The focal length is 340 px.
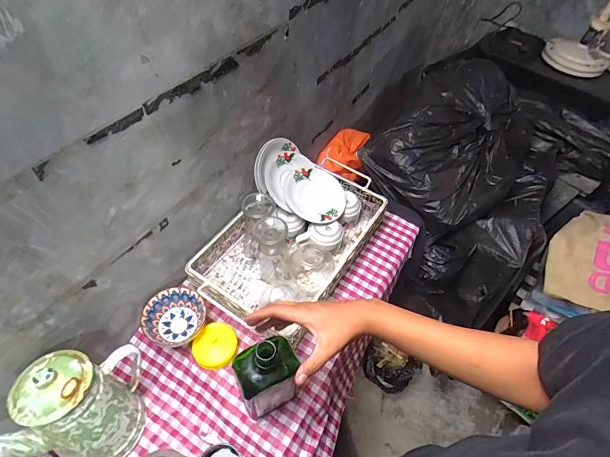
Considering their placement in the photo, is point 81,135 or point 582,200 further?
point 582,200

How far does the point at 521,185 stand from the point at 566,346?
0.849m

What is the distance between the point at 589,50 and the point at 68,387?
165.2 cm

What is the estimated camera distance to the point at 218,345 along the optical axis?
62.0cm

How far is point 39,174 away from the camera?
0.379m

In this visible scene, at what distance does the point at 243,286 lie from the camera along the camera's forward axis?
74.1 cm

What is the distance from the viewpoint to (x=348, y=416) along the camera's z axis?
4.258 feet

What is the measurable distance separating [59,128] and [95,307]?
11.99 inches

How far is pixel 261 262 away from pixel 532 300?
100.7 cm

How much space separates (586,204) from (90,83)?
1.540 metres

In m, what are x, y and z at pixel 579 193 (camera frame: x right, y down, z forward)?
(0.967, -0.124, 1.212)

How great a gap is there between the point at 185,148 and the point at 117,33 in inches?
7.75

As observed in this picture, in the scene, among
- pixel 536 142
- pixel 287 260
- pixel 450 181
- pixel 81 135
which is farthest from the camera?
pixel 536 142

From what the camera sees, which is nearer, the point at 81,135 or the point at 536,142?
the point at 81,135

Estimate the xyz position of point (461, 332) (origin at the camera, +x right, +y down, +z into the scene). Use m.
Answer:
(0.200, 0.133, 0.439)

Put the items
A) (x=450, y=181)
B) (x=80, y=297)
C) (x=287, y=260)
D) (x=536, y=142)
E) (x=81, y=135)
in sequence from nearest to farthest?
(x=81, y=135), (x=80, y=297), (x=287, y=260), (x=450, y=181), (x=536, y=142)

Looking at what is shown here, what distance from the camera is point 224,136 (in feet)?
2.068

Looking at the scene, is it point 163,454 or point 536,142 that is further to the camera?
point 536,142

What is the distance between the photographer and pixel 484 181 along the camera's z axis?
3.014ft

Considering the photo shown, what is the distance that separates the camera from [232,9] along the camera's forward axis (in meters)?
0.493

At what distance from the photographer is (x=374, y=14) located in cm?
92.7

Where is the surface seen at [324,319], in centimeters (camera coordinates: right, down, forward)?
(2.5, 11.8, 44.6)

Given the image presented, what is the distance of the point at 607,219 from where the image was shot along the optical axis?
1.020 metres
